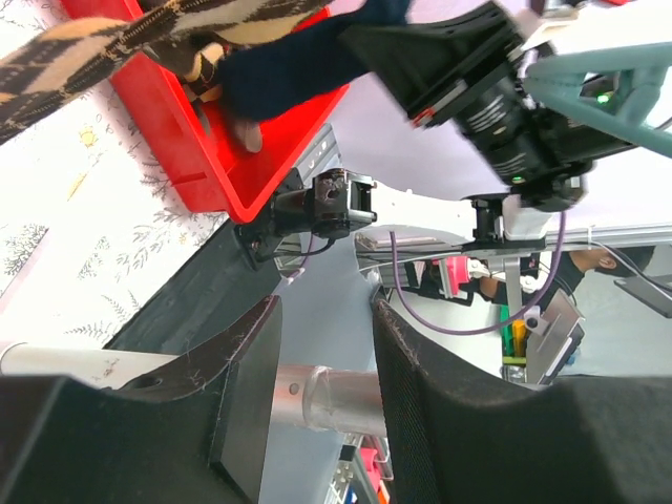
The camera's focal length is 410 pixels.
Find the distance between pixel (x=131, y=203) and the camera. 389mm.
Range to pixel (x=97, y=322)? 348mm.
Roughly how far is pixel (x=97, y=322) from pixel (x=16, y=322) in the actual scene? 63mm.
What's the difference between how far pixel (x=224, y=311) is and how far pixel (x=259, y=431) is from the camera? 394mm.
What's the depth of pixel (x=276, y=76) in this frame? 406mm.
